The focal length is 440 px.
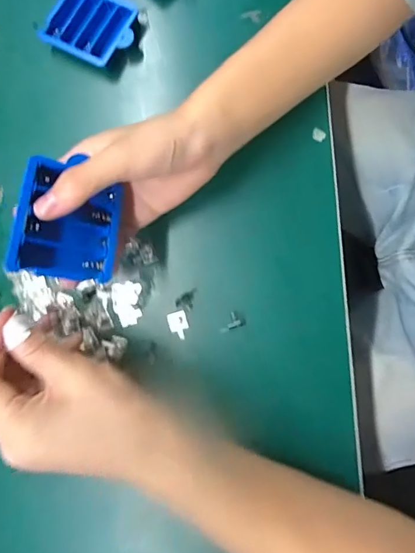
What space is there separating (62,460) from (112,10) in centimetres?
34.3

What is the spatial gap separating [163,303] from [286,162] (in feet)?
0.521

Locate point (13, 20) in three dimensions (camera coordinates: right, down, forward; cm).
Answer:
(-18.8, -25.2, 38.0)

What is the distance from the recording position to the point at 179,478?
0.305 m

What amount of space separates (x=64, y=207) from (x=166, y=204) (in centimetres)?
8.7

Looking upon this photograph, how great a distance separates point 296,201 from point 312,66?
11.8 centimetres

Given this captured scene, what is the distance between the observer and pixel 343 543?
0.322 m

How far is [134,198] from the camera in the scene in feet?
1.037

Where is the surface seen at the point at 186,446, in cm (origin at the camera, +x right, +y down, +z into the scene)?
(-1.2, 9.5, 30.6)

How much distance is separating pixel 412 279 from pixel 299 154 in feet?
0.682

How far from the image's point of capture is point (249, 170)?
372 mm

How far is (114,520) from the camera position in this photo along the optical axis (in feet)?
1.275

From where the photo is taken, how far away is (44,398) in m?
0.292

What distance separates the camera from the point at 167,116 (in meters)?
0.283

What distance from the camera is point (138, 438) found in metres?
0.297

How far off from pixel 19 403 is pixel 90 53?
27.0 cm

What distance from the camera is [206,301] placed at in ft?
1.229

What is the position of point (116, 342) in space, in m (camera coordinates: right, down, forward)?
(-0.071, 0.041, 0.375)
